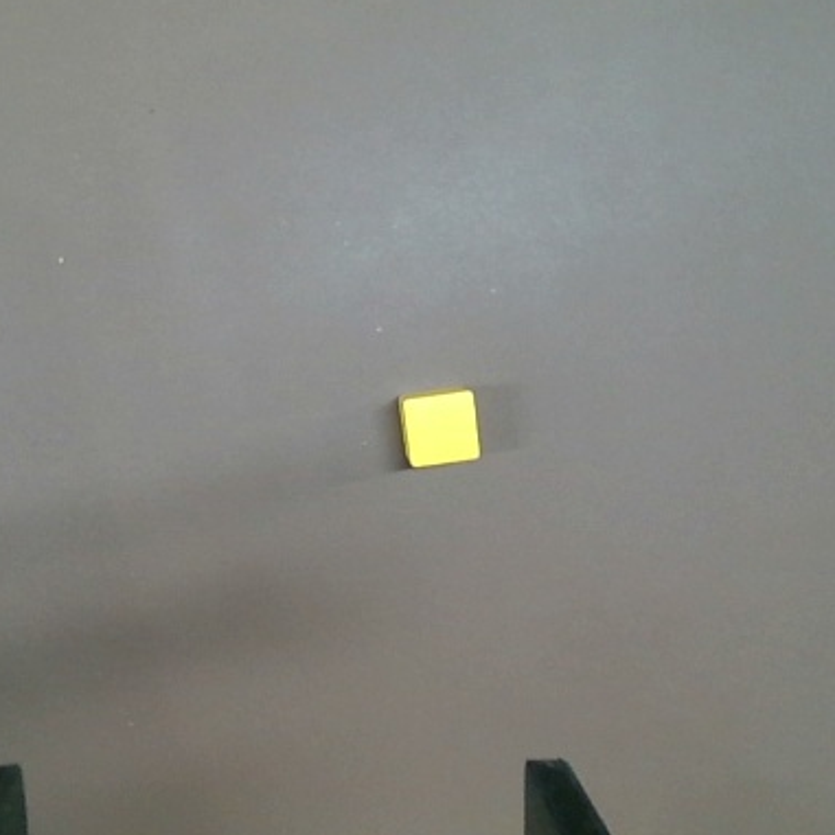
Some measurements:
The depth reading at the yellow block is 61 centimetres.
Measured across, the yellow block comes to 5 centimetres.
